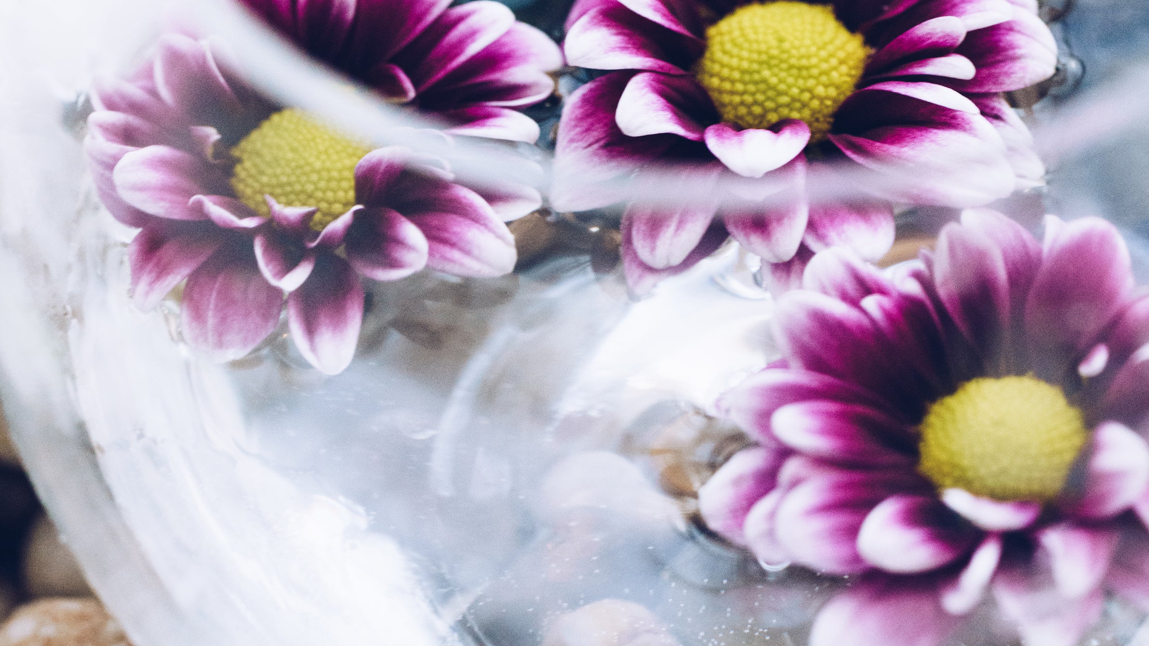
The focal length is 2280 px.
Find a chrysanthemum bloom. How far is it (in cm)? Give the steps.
Position in the image: (789, 58)
Edge pixels: (566, 104), (1039, 18)
Apparent size = √((1039 − 566)² + (104 − 18)²) = 481 px
Actual size ≈ 5.0 cm
Distance from the camera = focal length × actual size ÷ apparent size = 2280 × 5.0 ÷ 481 = 23.7 cm
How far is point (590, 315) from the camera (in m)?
0.257
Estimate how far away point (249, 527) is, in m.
0.247
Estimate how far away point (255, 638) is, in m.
0.237
